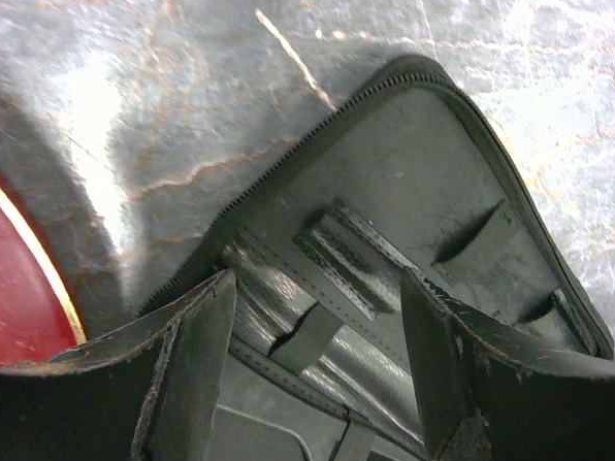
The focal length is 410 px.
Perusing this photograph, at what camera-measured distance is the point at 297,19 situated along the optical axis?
13.2 cm

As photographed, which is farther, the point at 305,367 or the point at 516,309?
the point at 516,309

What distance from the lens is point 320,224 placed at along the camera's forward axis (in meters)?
0.158

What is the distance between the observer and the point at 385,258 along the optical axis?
16.9 centimetres

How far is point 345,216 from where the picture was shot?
16.0cm

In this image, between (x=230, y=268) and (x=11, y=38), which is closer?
(x=11, y=38)

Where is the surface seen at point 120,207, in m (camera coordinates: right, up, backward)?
(-0.063, 0.008, -0.137)

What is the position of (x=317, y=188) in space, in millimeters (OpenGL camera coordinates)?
(4, 16, -154)

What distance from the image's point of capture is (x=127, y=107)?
127 millimetres

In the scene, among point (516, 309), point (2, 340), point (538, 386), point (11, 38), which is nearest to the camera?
point (538, 386)

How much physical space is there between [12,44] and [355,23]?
0.337 feet

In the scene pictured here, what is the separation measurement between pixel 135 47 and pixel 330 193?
81 millimetres

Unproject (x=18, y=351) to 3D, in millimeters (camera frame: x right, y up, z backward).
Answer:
(-98, -41, -140)

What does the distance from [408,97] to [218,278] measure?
96 millimetres

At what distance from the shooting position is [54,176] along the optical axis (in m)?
0.128

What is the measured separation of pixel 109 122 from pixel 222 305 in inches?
2.67

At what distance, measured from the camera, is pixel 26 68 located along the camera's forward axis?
11.7 centimetres

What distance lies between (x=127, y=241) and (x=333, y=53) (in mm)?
97

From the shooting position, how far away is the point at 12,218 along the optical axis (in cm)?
12.3

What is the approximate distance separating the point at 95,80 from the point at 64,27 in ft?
0.050

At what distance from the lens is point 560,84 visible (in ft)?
0.551

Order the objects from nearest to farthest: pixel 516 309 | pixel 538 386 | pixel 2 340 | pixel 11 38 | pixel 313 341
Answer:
1. pixel 538 386
2. pixel 11 38
3. pixel 2 340
4. pixel 313 341
5. pixel 516 309

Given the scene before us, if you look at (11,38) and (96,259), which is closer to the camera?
(11,38)
